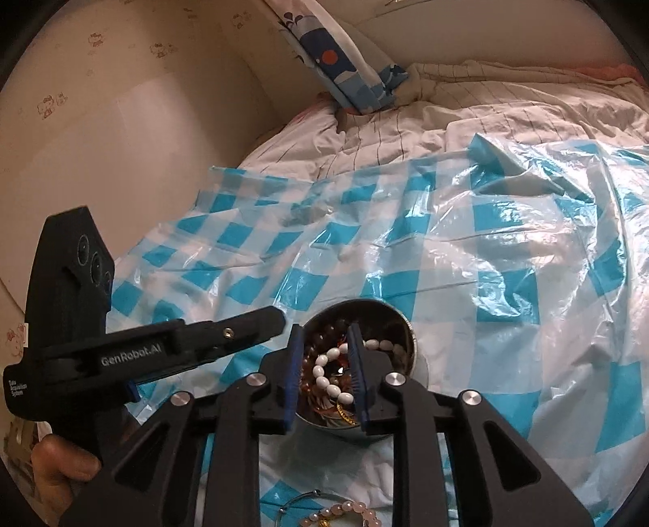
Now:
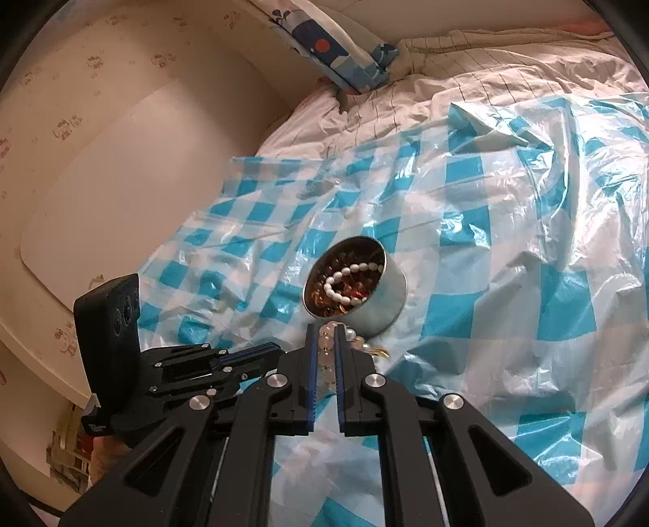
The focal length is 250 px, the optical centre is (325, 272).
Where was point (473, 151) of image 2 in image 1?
[502, 193]
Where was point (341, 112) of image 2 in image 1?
[338, 131]
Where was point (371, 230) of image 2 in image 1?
[377, 283]
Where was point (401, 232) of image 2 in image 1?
[420, 293]
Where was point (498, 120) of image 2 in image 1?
[529, 160]
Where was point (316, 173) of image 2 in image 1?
[304, 196]
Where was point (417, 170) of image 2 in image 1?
[434, 208]
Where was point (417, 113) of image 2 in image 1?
[429, 141]
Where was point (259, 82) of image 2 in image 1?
[255, 90]
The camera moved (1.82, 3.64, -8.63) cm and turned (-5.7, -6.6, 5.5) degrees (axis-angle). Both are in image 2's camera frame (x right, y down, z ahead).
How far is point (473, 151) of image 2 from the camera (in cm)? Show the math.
In image 1: (502, 193)
Lens distortion: too large to triangulate
Estimated depth ≈ 29.3 cm
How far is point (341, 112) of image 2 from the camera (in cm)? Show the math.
In image 1: (338, 131)
Lens distortion: too large to triangulate
Estimated depth ≈ 70.7 cm
